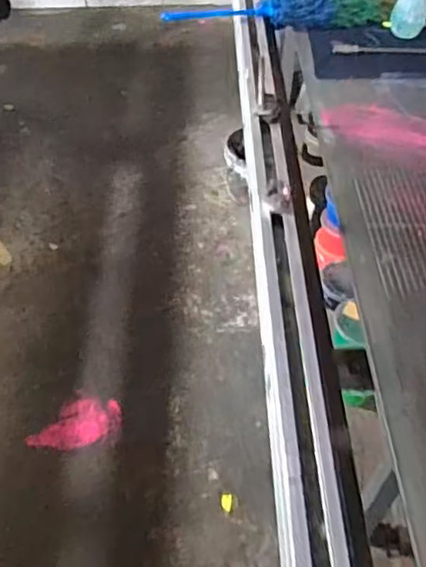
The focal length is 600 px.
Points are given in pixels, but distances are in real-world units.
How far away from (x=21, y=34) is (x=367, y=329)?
2231 mm

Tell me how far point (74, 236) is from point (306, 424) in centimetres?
128.6

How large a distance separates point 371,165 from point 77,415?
898mm

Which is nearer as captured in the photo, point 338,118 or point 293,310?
point 293,310

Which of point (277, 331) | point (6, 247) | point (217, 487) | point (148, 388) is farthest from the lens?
point (6, 247)

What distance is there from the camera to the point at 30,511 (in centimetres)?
128.5

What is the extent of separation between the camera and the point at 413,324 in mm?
712

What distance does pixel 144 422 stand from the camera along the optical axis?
4.618ft

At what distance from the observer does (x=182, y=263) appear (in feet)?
5.621

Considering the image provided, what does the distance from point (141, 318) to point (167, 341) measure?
95 mm

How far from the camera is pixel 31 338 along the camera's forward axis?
1.546 m

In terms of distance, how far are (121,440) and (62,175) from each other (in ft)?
3.053

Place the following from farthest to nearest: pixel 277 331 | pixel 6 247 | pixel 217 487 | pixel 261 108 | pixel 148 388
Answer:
pixel 6 247
pixel 148 388
pixel 217 487
pixel 261 108
pixel 277 331

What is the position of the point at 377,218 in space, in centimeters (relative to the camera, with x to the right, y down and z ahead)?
(22.8, -9.2, 82.7)

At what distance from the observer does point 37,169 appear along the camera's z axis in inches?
74.93

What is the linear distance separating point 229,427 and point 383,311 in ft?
2.482

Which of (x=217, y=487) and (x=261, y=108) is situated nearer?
(x=261, y=108)

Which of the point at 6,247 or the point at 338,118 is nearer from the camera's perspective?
the point at 338,118

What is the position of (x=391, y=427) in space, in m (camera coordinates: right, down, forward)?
(0.184, 0.146, 0.635)

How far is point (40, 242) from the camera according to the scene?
5.671ft

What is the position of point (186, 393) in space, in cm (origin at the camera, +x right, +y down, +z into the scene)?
(-6.6, 26.2, 147.5)

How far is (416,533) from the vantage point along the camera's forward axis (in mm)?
570

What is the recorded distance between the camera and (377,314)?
72.3 centimetres
